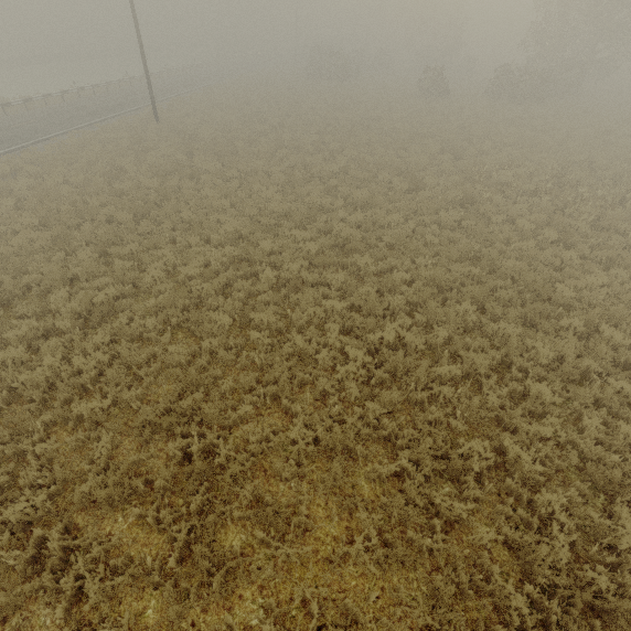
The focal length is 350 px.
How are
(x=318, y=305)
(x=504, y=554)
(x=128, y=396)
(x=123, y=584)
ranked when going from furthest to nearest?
(x=318, y=305)
(x=128, y=396)
(x=504, y=554)
(x=123, y=584)

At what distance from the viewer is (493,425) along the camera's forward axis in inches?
279

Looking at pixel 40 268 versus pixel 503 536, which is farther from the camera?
pixel 40 268

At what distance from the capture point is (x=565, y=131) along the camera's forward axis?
23.9m

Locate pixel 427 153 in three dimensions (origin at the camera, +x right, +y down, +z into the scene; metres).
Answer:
(6.23, -9.04, 20.11)

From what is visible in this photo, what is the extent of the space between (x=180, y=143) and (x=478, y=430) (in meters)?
19.9

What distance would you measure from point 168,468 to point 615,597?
6795 millimetres

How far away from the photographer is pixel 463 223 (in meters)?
13.1

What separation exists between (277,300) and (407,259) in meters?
4.49

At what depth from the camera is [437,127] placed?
25460 mm

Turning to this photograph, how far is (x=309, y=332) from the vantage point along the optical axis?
8561 mm

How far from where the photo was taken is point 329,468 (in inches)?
240

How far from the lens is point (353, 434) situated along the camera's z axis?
6.58 m

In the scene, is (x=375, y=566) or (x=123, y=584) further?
(x=375, y=566)

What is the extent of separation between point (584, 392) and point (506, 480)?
2.79 meters

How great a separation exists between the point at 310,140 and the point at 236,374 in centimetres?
1788

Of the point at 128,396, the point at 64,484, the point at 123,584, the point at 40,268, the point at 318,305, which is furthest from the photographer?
the point at 40,268

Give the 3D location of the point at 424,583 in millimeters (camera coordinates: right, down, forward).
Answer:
(1497, 3712, 4937)

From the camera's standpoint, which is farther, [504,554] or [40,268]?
[40,268]

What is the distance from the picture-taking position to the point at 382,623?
4623 millimetres

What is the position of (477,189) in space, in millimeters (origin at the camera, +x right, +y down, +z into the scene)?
(6920, -5426, 15531)
